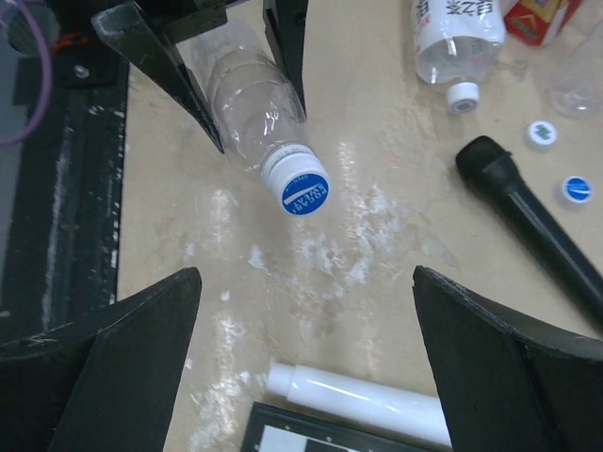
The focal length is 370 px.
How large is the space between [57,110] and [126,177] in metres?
0.12

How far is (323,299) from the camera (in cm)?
35.7

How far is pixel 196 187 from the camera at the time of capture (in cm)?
39.1

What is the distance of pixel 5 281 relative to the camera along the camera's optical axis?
0.36m

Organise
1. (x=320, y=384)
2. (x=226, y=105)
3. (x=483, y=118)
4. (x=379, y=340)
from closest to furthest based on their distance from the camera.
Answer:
(x=226, y=105) → (x=320, y=384) → (x=379, y=340) → (x=483, y=118)

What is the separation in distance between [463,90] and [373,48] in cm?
13.3

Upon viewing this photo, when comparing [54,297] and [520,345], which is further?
[54,297]

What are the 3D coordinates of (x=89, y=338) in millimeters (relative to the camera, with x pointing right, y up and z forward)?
(-47, -23, 78)

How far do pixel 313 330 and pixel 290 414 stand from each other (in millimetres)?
76

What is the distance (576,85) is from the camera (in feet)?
1.34

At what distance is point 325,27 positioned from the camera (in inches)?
17.54

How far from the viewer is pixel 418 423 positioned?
295 millimetres

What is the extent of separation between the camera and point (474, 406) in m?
0.10

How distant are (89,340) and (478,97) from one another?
38.5cm

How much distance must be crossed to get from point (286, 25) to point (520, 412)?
0.21 metres

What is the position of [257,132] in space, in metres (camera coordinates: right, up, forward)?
(-0.027, 0.053, 0.197)

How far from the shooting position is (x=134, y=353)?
0.10 metres

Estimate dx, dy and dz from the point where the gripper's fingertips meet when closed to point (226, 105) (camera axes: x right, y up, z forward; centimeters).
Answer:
(-4.5, 8.9, 5.9)

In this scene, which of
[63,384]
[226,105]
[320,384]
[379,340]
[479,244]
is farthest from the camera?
[479,244]

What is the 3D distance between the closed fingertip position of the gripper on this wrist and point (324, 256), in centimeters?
22.0

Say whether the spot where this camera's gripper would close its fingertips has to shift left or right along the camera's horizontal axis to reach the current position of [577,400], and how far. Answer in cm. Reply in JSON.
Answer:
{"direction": "right", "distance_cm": 4.4}

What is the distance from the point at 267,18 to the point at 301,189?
0.11 meters

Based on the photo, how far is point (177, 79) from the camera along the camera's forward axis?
208 mm

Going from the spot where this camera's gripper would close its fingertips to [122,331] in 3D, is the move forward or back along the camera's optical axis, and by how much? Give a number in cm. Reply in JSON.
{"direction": "back", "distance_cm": 6.1}

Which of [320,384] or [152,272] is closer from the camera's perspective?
[320,384]

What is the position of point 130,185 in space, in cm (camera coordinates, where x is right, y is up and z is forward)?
(-19.1, 5.0, 39.4)
